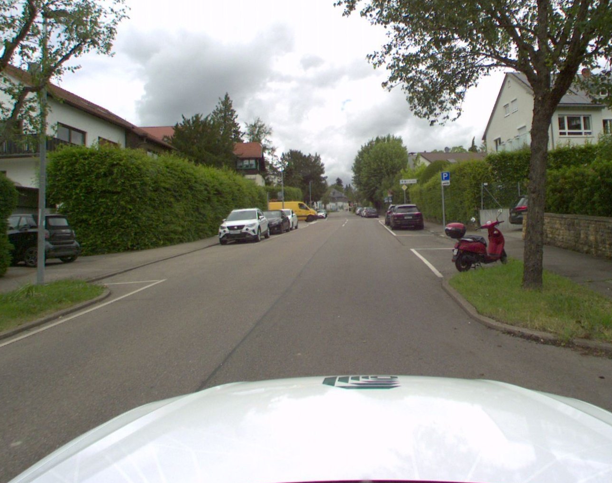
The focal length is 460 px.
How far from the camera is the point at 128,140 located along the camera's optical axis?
32540mm

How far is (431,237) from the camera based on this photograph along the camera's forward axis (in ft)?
64.7

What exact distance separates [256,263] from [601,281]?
7911mm

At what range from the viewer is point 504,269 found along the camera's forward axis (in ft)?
29.1

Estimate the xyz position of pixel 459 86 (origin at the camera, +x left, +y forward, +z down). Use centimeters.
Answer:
(-306, 861, -303)

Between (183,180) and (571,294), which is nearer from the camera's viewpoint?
(571,294)

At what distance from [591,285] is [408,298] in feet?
10.2

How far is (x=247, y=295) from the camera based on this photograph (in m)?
8.20

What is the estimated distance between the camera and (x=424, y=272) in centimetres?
1023

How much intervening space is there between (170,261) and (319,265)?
18.9 ft

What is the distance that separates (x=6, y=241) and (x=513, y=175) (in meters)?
19.9

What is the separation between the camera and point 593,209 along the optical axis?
1091 cm

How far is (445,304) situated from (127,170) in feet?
51.8

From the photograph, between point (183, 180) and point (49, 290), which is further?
point (183, 180)

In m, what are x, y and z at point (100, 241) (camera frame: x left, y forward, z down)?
(7.81, 18.84, -0.09)

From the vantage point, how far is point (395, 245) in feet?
54.6

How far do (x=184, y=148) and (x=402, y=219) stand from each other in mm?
36912

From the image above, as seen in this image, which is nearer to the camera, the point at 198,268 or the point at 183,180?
the point at 198,268

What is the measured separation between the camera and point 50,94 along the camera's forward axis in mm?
9316

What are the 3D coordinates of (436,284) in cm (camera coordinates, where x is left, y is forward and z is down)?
(-256, 873, 82)

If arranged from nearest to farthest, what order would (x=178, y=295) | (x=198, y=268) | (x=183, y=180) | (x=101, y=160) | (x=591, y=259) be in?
(x=178, y=295) < (x=591, y=259) < (x=198, y=268) < (x=101, y=160) < (x=183, y=180)

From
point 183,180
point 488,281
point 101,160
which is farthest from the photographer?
point 183,180

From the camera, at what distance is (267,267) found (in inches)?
452
